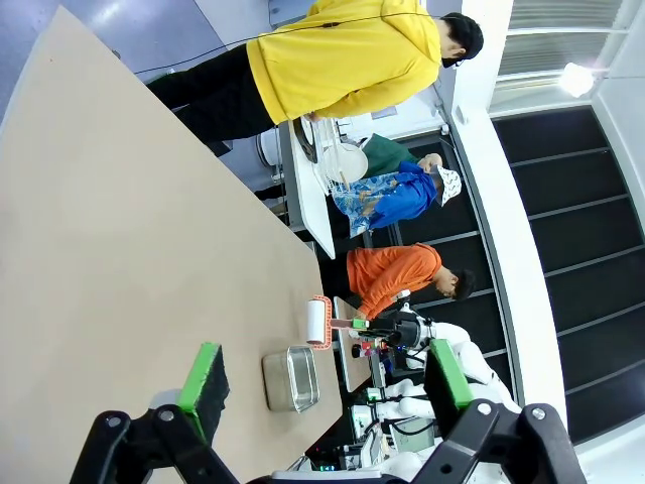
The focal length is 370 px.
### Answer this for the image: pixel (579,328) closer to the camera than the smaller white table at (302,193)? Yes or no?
no

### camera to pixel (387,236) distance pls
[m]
approximately 4.35 meters

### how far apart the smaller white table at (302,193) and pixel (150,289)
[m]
approximately 1.13 meters

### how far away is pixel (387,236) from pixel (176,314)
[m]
approximately 4.05 meters

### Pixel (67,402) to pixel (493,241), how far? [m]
approximately 3.89 meters

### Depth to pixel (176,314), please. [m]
approximately 0.43 meters

